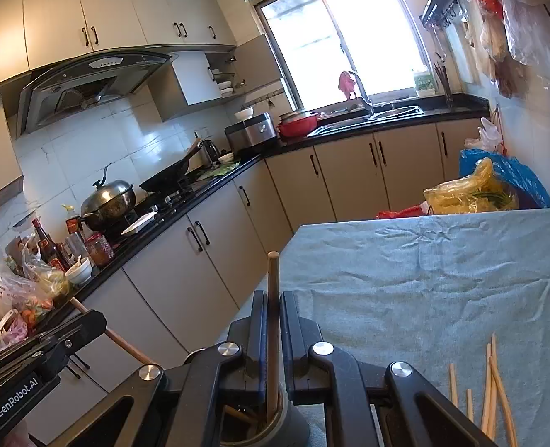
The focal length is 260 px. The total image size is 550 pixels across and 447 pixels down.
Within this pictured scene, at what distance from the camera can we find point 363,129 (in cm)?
127.2

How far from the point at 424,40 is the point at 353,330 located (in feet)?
6.205

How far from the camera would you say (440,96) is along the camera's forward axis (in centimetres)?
133.0

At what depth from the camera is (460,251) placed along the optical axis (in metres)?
0.345

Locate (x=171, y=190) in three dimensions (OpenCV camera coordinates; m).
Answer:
(-0.561, -0.182, 1.297)

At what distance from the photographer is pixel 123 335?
2.488ft

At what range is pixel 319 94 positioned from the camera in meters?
1.899

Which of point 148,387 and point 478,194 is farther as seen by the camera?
point 478,194

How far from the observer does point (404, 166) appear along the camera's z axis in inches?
49.79

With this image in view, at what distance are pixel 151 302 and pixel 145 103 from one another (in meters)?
1.351

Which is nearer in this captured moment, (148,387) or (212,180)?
(148,387)

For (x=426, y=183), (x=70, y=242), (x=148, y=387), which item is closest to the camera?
(x=148, y=387)

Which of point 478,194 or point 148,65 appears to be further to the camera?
point 148,65

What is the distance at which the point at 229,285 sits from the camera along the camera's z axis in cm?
129.2

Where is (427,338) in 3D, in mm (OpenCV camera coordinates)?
(189, 139, 248)

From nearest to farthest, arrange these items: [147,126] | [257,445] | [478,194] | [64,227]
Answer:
[257,445] → [478,194] → [64,227] → [147,126]

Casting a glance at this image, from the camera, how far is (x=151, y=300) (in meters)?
0.890

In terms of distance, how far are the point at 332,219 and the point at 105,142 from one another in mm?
1536

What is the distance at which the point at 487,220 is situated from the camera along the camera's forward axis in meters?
0.371

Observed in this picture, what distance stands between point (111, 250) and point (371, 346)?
2.873 ft

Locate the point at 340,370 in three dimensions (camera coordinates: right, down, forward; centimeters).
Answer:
(2.0, 4.3, 6.4)

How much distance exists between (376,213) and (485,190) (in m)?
0.907

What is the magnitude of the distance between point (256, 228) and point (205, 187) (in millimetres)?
422
